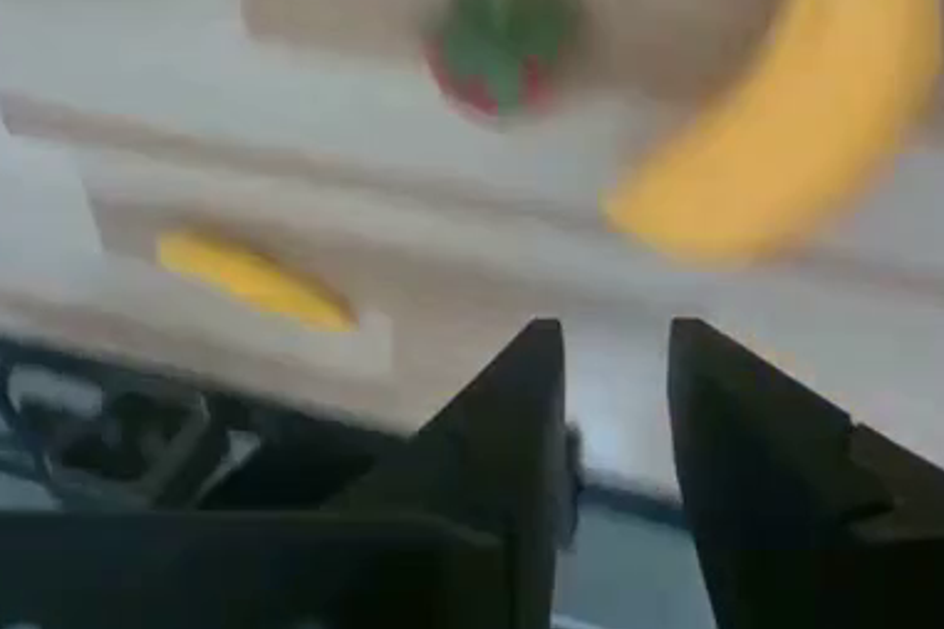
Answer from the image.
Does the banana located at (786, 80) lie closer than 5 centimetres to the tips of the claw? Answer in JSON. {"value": false}
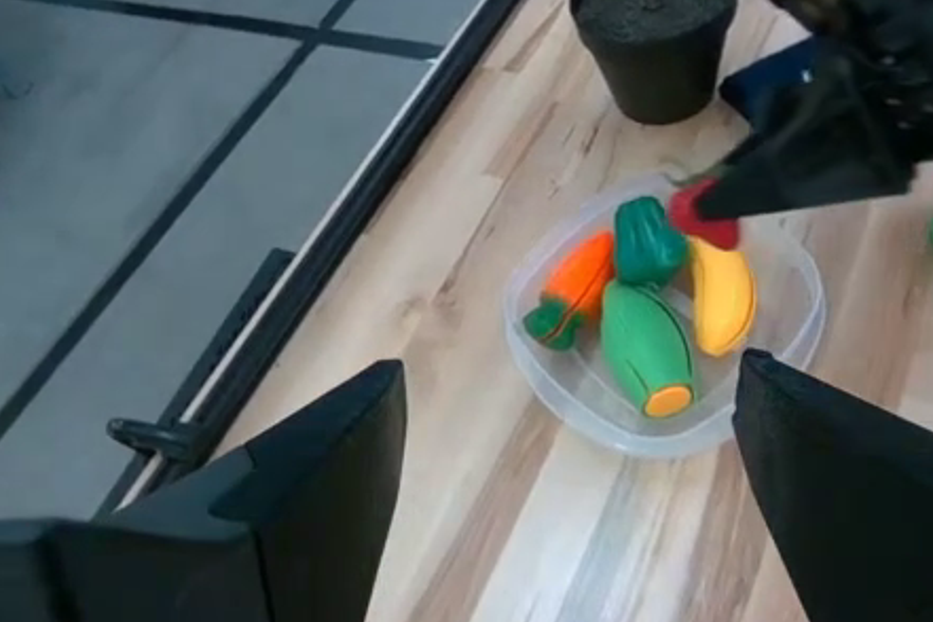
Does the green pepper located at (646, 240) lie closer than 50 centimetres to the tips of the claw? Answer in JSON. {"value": true}
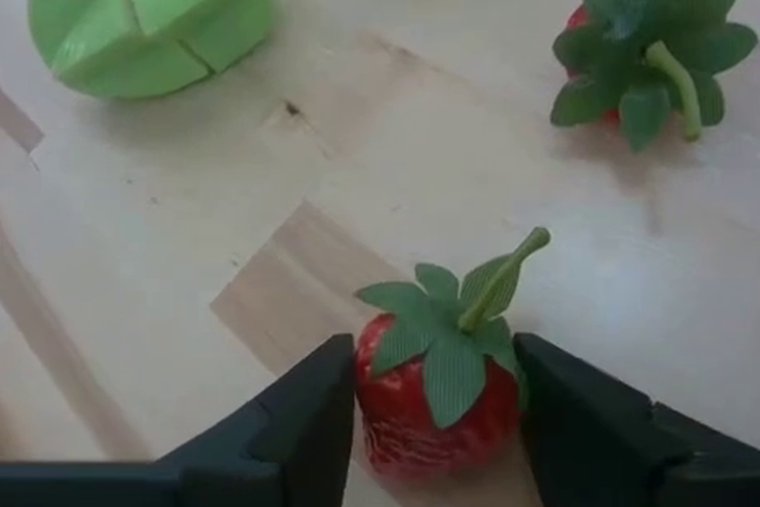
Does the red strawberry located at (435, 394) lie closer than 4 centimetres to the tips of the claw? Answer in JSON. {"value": true}
